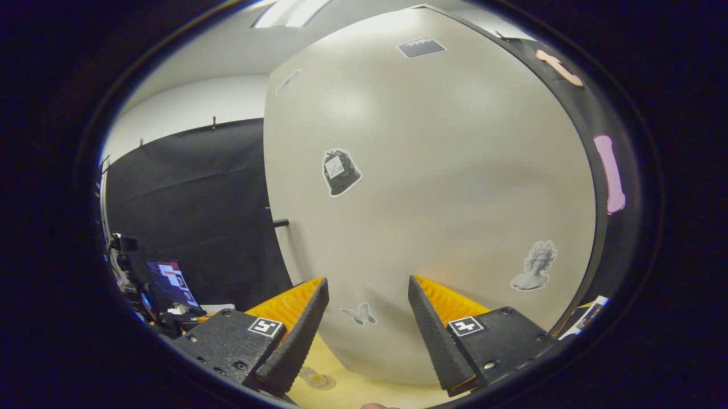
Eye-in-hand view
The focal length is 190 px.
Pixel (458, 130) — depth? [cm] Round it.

It's about 9 centimeters away.

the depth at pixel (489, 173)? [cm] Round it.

About 8 centimeters from the camera.

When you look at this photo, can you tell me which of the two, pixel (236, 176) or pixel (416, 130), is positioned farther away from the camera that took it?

Pixel (236, 176).

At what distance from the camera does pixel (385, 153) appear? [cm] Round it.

Around 13 centimeters.

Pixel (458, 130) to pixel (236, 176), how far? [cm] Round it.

The distance is about 135 centimeters.

